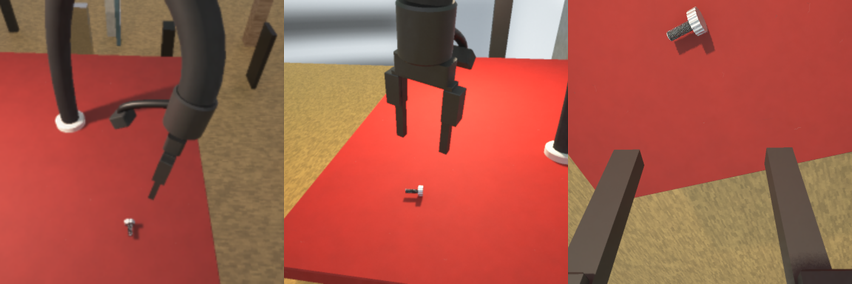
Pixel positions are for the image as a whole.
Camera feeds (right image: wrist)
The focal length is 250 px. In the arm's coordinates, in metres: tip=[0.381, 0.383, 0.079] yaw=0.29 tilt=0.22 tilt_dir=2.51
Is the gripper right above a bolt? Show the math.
Bolt: at (692, 24)
Spot straight below the gripper: (732, 71)
Error right in the picture: about -0.035 m
Error up in the picture: about 0.048 m
Picture right, in the arm's axes = (cos(yaw), sin(yaw)) = (cos(0.29), sin(0.29)) = (0.958, 0.286)
Picture up, in the arm's axes = (-sin(yaw), cos(yaw)) = (-0.286, 0.958)
Move = error right * picture right + error up * picture up = -0.035 * (0.958, 0.286) + 0.048 * (-0.286, 0.958) = (-0.047, 0.036) m
Target = tip + move = (0.381, 0.383) + (-0.047, 0.036) = (0.334, 0.419) m
Length of the move = sqrt((-0.047)^2 + 0.036^2) = 0.059 m
Lined up (within 0.02 m)? 0.059 >= 0.02, so no
